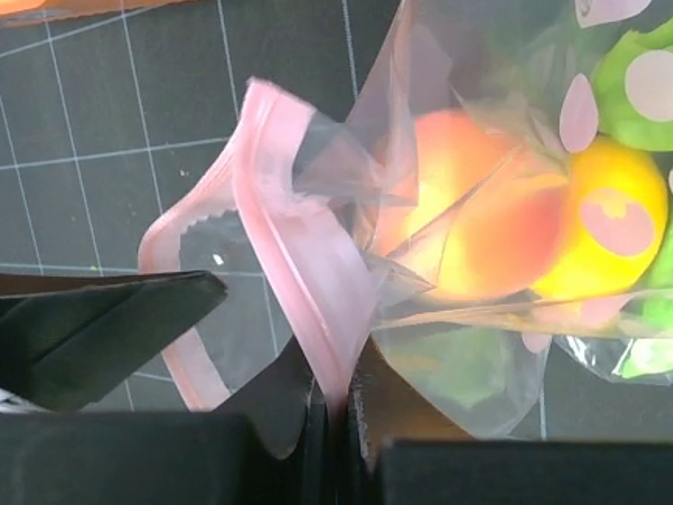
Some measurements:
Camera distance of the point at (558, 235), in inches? around 10.9 in
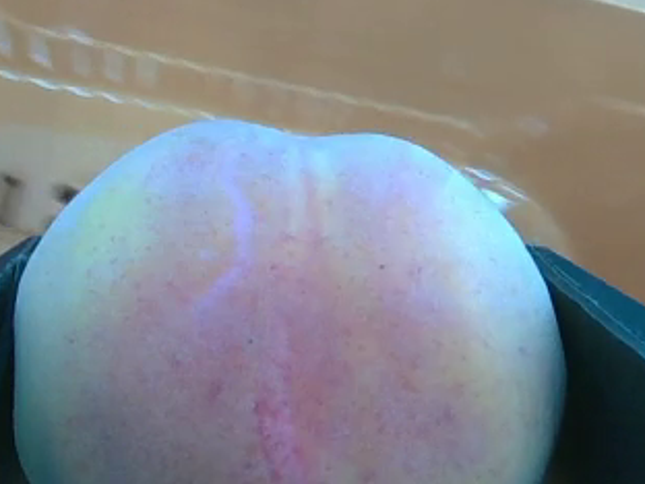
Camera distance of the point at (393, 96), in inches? around 14.0 in
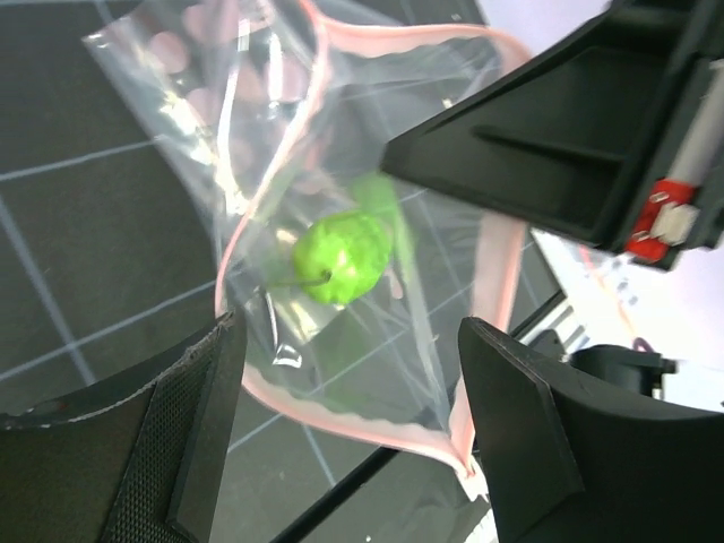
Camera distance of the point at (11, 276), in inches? around 10.1 in
